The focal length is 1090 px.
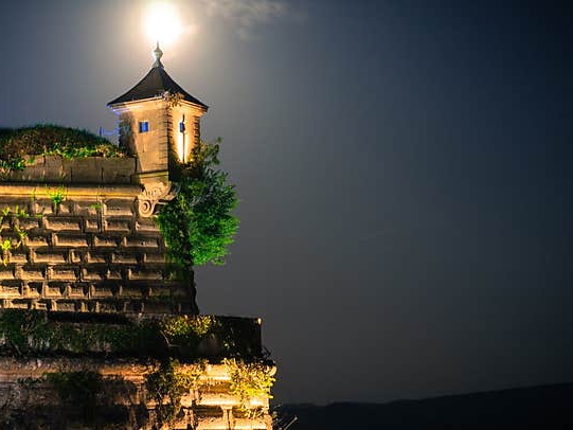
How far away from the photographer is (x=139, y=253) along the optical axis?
2609 cm

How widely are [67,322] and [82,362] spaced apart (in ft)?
2.35

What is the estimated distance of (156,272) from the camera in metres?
25.9

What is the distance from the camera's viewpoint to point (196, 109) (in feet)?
93.9

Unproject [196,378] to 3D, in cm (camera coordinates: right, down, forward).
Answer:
(-161, 292, 1931)

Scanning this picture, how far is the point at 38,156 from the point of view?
86.6 feet

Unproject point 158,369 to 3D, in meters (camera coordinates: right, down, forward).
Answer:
(-2.22, 2.67, 18.75)

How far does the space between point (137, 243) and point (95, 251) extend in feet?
3.68

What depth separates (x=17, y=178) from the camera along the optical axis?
26.0 metres

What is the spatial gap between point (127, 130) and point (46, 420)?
40.2ft

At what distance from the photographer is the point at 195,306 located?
1030 inches

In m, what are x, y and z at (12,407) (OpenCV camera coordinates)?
(-4.31, 3.02, 16.87)

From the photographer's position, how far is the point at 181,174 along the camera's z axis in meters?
28.0

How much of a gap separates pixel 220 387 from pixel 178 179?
30.0ft

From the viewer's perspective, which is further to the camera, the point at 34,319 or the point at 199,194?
the point at 199,194

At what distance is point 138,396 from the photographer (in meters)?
18.4

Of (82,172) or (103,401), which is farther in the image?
(82,172)

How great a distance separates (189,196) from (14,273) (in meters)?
6.21

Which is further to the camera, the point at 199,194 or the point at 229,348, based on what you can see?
the point at 199,194

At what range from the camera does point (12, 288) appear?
24.2 m

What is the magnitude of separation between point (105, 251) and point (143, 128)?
385 centimetres
